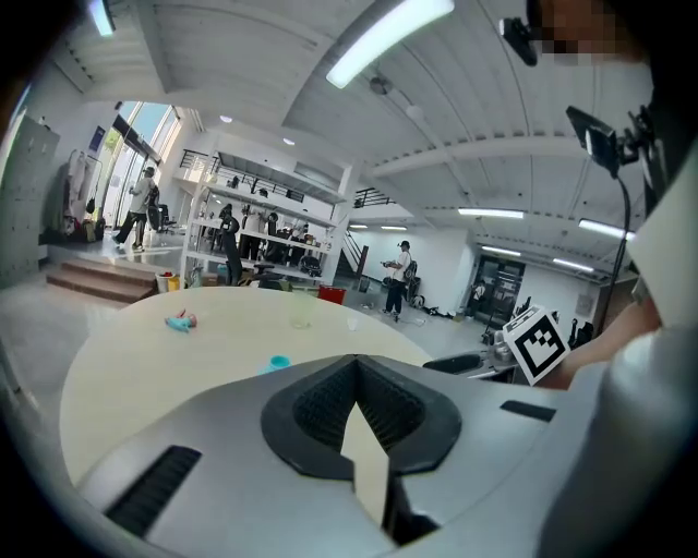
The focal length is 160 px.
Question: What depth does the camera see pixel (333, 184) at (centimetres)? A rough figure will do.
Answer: 736 cm

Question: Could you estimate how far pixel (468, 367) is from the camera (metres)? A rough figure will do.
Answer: 0.21 m

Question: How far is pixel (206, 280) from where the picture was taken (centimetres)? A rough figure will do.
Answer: 171 cm

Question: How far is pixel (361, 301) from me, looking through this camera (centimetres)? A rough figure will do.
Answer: 374 cm

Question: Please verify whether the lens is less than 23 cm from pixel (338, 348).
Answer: no

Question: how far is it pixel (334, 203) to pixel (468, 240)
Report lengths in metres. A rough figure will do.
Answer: 4.14 m

